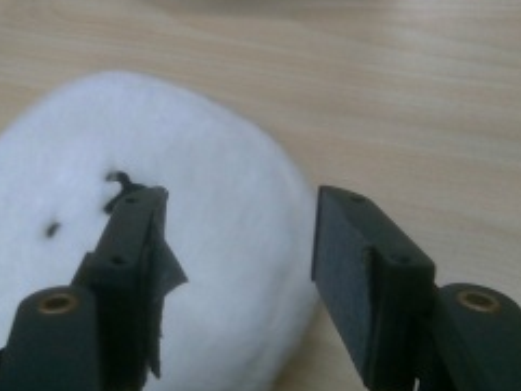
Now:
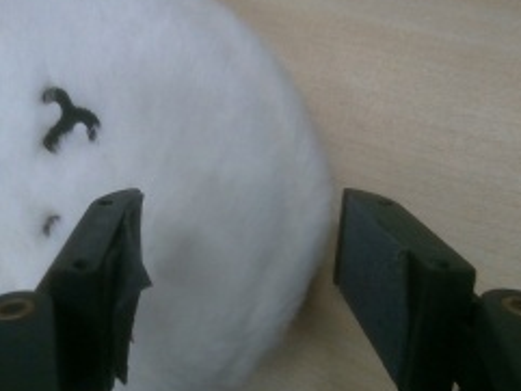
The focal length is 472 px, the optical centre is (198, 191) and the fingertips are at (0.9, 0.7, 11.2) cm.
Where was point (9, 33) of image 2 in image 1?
[89, 133]
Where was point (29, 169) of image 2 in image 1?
[92, 225]
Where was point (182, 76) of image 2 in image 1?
[219, 155]
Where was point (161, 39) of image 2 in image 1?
[205, 132]
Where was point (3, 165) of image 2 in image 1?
[69, 224]
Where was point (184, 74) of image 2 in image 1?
[221, 154]
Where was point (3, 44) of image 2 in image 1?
[82, 140]
